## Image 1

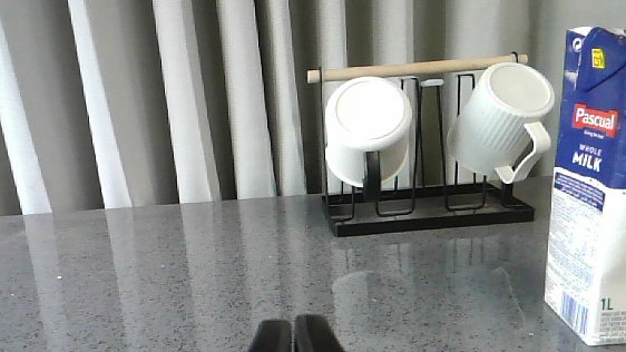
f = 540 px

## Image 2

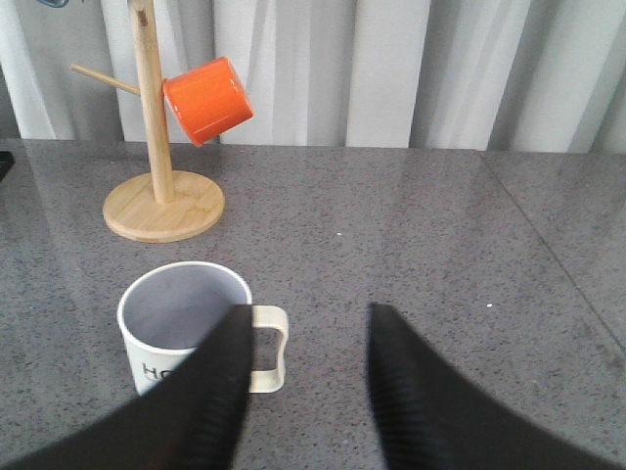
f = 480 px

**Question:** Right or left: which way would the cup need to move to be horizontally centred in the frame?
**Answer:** Right.

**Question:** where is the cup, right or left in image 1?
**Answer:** Right.

